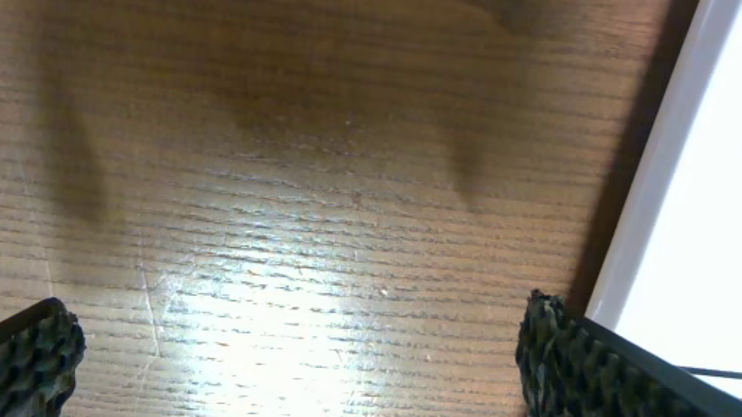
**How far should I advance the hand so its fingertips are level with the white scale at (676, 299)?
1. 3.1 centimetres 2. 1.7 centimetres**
2

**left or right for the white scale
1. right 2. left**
1

